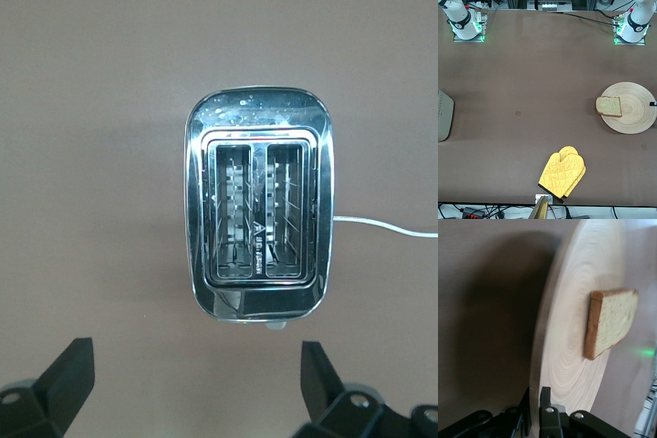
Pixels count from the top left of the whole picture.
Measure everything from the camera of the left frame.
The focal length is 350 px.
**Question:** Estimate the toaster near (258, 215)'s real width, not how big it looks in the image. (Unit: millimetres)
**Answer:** That'd be about 155 mm.

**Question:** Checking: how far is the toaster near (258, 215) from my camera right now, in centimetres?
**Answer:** The depth is 37.5 cm.

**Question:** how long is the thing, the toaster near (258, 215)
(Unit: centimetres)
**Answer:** It's about 24.7 cm long.

